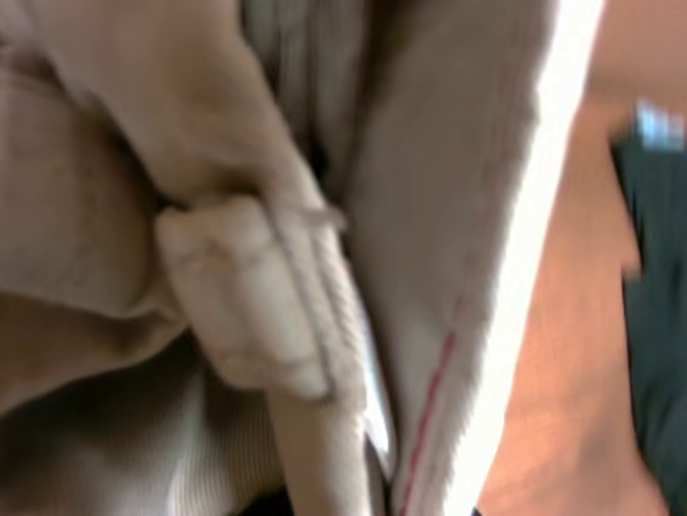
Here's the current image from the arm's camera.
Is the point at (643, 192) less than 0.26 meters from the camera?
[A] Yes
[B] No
[B]
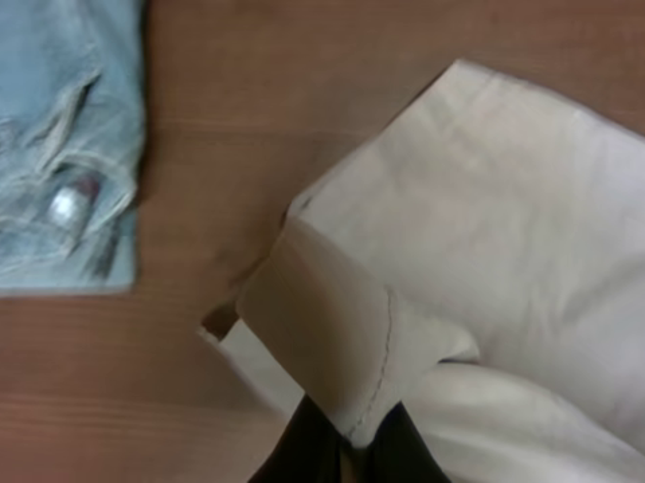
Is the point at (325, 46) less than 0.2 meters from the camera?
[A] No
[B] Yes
[A]
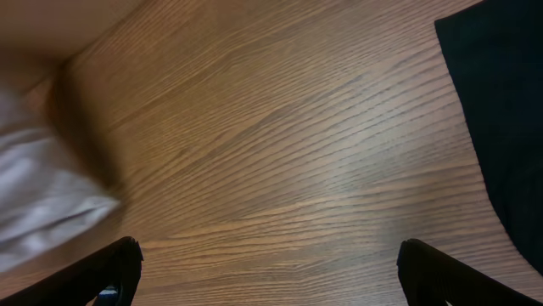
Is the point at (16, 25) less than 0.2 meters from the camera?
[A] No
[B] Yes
[A]
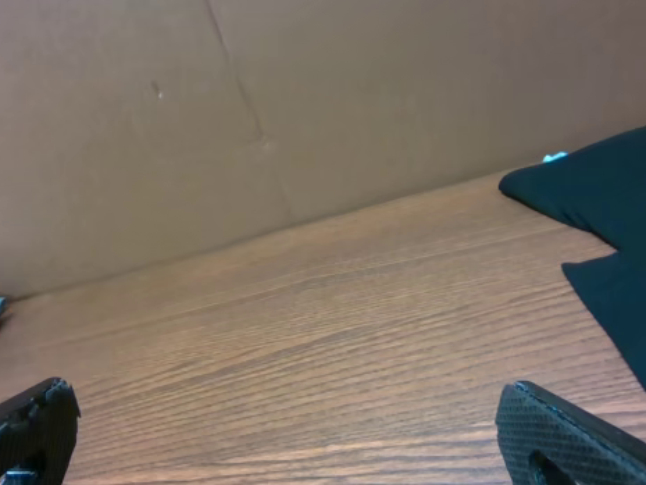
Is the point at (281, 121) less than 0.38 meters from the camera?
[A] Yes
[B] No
[B]
